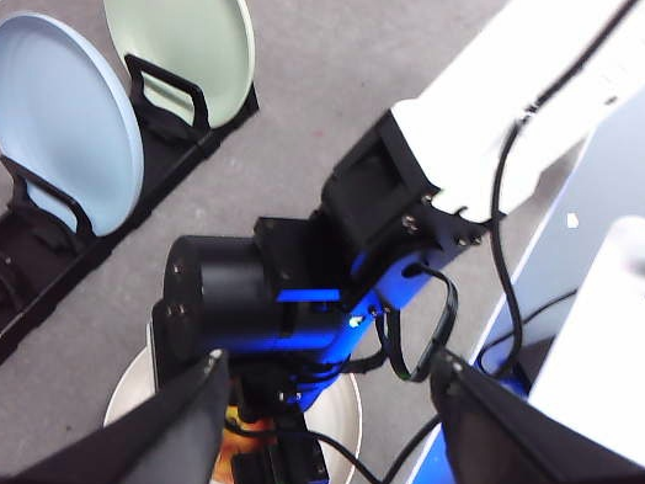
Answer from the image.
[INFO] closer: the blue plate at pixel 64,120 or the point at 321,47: the blue plate at pixel 64,120
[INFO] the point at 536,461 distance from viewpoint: 8.1cm
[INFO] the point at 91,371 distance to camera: 48.8cm
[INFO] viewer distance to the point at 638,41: 20.8cm
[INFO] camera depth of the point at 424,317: 49.3cm
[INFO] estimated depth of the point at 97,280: 53.8cm
